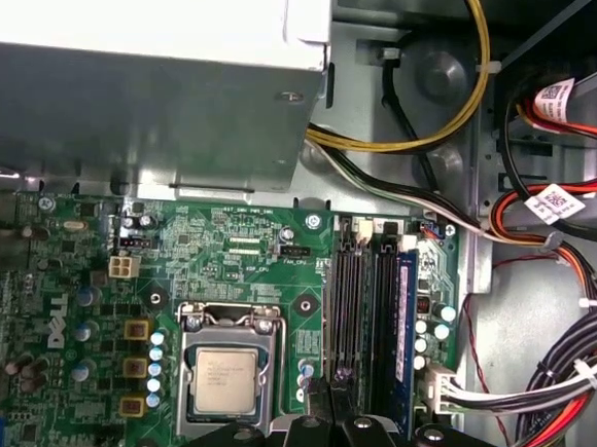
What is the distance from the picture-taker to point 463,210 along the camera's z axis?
0.740 feet

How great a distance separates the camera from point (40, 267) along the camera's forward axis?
0.620 feet

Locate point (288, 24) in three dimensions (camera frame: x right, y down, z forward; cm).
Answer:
(-0.2, -3.4, 7.0)

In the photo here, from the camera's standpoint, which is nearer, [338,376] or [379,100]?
[338,376]

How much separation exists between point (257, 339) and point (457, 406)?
9.8cm

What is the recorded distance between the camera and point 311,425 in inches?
4.12

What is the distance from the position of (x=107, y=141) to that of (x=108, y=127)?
0.65 inches

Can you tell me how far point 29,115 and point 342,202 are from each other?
0.149 m

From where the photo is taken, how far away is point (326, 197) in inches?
8.70

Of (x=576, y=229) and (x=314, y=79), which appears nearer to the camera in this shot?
(x=314, y=79)

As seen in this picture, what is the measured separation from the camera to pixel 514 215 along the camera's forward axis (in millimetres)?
189

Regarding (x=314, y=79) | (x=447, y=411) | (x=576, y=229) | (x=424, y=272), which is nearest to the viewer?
(x=314, y=79)

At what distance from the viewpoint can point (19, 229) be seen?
19.7 centimetres

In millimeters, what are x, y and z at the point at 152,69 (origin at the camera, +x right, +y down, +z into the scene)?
(-26, -28, 74)

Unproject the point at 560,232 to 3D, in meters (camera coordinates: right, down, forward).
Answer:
(0.121, 0.004, 0.184)

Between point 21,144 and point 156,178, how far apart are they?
0.060 m

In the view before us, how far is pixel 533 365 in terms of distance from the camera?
23.0 cm

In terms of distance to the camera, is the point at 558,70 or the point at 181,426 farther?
the point at 181,426

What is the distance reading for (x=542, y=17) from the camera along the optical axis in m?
0.207

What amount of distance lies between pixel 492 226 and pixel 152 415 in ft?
0.627

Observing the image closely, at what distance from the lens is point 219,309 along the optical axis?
7.97 inches

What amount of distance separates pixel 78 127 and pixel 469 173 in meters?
0.195

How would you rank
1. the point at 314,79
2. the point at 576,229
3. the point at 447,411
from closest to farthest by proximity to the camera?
the point at 314,79 → the point at 576,229 → the point at 447,411
